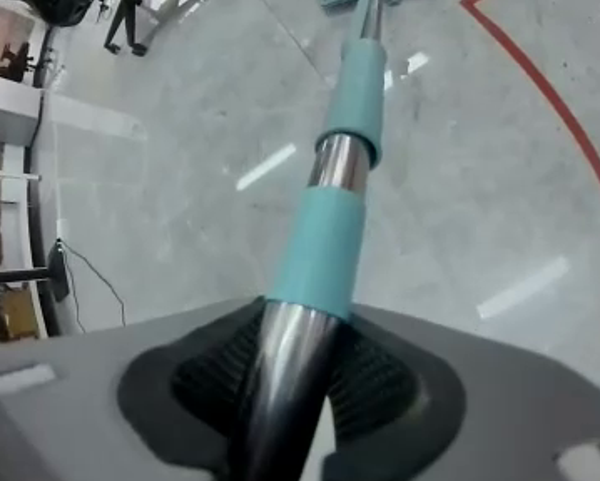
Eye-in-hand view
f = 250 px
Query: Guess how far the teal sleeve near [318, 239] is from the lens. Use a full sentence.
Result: The teal sleeve near [318, 239] sits 0.096 meters from the camera.
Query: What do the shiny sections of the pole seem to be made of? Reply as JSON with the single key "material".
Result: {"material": "metal"}
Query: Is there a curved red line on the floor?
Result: Yes, at the upper right.
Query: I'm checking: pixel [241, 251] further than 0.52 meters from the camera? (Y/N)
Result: Y
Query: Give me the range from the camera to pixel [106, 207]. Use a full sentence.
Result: The camera is separated from pixel [106, 207] by 0.986 meters.
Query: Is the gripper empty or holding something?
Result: Holding something.
